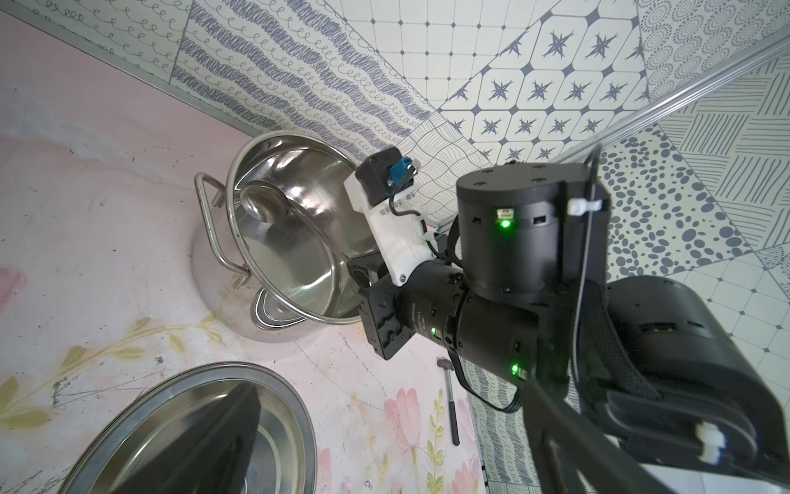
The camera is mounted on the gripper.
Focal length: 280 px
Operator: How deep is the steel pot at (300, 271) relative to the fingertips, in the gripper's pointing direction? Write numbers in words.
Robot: fifteen inches
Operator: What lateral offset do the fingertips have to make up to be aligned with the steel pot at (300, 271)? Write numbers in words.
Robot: six inches to the left
